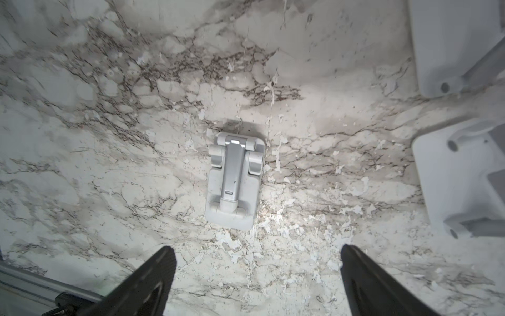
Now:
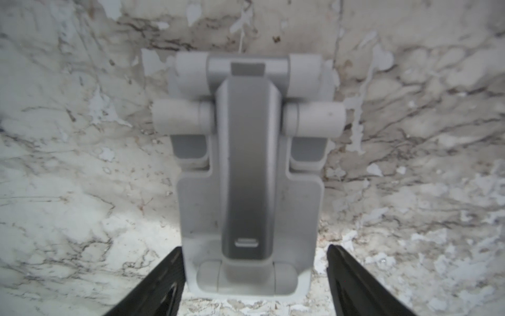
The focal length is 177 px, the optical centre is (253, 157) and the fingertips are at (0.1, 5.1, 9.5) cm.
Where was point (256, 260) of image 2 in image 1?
[230, 199]
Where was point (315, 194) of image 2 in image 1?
[256, 183]
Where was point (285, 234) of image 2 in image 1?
[244, 197]
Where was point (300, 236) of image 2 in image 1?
[250, 199]
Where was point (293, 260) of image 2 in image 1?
[246, 208]
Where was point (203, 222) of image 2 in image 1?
[216, 187]
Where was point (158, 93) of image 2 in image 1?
[209, 141]
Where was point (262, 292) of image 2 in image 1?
[233, 217]
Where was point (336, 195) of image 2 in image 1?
[272, 189]
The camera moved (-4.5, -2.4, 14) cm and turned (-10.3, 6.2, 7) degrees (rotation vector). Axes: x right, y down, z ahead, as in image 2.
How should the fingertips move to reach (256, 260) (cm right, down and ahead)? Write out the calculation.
Match in image 1: (230, 199)
Lens distortion: small
With the camera's turn undone = (230, 199) rotated by (10.3, -6.2, -7) degrees = (214, 171)
Parallax in y = 171 − 260 = -89 px
Pixels from centre = 171 − 157 = 14 px
Depth = (focal length × move down − pixels from centre × move ahead) / parallax = (177 × (-2.4) − 14 × 14) / (-89) = (-424.8 − 196) / (-89) = -620.8 / (-89) = 7.0 cm
Right of the camera ≈ 0.1 cm
Down from the camera ≈ 3.8 cm
Offset = (right, down, depth) − fingertips = (0.1, 3.8, 7.0) − (0.1, 5.1, 9.5) = (0.0, -1.3, -2.5) cm
Would the fingertips close on that exact spot? no
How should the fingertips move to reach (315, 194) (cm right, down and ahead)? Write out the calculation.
Match in image 1: (256, 183)
Lens distortion: small
With the camera's turn undone = (256, 183) rotated by (10.3, -6.2, -7) degrees = (238, 152)
Parallax in x = 238 − 315 = -77 px
Pixels from centre = 238 − 253 = -15 px
Depth = (focal length × move right − pixels from centre × move ahead) / parallax = (177 × (-4.5) − (-15) × 14) / (-77) = (-796.5 − (-210)) / (-77) = -586.5 / (-77) = 7.6 cm
Right of the camera = (x − centre x) × depth / focal length = (315 − 253) × 7.6 / 177 = 2.7 cm
Down from the camera = (y − centre y) × depth / focal length = (194 − 157) × 7.6 / 177 = 1.6 cm
Offset = (right, down, depth) − fingertips = (2.7, 1.6, 7.6) − (0.1, 5.1, 9.5) = (2.6, -3.5, -1.9) cm
Would the fingertips close on that exact spot? no
